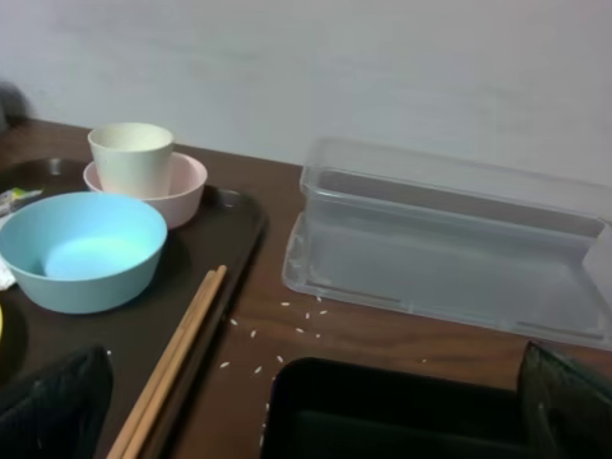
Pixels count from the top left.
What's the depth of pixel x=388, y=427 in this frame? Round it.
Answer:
~11 in.
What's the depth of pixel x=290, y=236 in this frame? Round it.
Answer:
~18 in.
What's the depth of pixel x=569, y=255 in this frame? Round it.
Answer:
~13 in.
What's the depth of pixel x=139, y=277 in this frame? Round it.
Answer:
~12 in.
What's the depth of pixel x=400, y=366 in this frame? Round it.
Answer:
~12 in.
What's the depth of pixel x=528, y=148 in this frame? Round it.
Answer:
~22 in.
